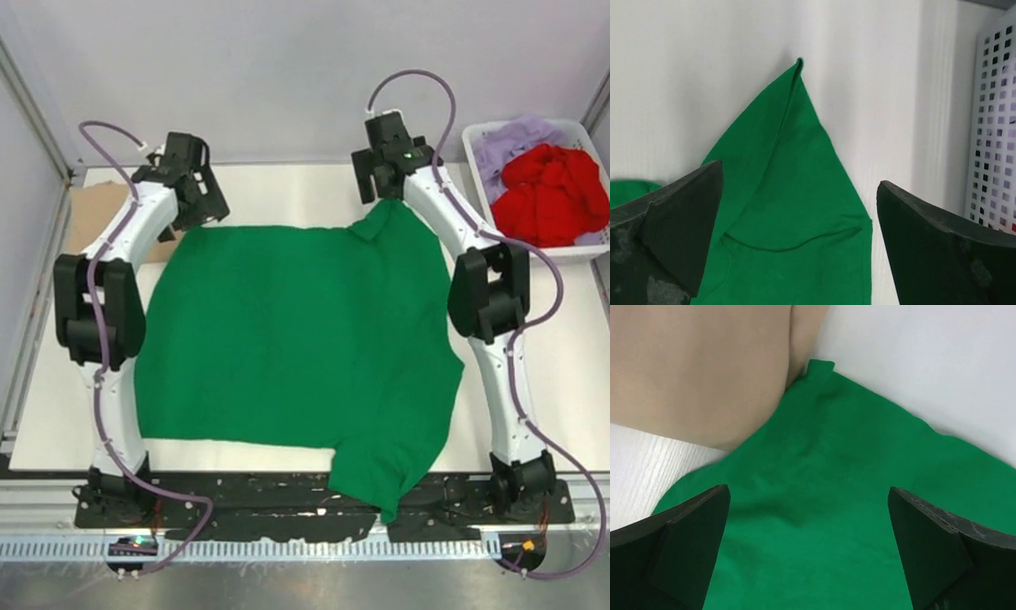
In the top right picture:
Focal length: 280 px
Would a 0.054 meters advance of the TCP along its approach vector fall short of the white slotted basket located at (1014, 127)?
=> Yep.
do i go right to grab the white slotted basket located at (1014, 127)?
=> Yep.
